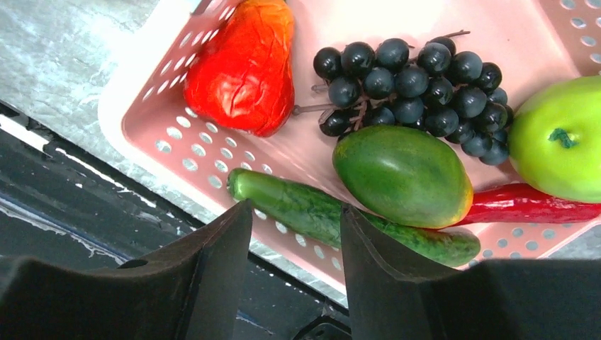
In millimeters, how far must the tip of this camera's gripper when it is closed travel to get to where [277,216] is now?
24

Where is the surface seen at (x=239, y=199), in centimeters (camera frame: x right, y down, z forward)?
(-3.5, 1.6, 16.2)

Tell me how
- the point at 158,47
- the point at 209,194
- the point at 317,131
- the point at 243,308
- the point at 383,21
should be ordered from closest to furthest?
the point at 158,47
the point at 209,194
the point at 383,21
the point at 317,131
the point at 243,308

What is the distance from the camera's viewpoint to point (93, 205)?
0.234 m

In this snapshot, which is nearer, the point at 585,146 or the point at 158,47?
the point at 158,47

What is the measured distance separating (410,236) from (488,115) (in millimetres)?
86

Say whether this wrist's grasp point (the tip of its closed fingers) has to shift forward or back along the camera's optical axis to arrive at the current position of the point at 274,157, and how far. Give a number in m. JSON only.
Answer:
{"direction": "forward", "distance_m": 0.070}

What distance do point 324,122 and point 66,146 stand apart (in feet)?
0.599

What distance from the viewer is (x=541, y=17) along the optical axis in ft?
0.603

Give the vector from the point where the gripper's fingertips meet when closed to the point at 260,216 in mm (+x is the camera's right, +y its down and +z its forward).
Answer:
(-20, 8, 21)

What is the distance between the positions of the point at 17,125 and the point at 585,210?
1.278 feet

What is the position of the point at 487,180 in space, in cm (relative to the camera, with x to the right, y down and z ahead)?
(14.6, 0.9, 24.6)

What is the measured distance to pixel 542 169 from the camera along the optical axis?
0.580ft

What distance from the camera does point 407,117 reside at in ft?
0.576

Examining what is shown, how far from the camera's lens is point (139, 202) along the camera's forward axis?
237mm

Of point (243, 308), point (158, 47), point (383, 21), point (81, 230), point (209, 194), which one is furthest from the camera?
point (243, 308)

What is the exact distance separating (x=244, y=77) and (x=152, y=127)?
0.168 ft

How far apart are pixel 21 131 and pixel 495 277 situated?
27.6cm

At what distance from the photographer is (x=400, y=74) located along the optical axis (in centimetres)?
16.9

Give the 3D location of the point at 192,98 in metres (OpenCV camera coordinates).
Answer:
(-0.056, -0.035, 0.152)

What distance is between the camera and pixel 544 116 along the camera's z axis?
175mm

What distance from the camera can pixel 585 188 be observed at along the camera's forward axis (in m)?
0.168

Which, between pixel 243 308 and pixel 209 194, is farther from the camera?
pixel 243 308

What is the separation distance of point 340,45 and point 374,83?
0.138ft

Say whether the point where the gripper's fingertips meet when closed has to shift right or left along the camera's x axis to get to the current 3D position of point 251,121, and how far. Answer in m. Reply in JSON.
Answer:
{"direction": "left", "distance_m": 0.023}

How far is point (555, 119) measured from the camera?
170 mm

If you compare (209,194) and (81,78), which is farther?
(81,78)
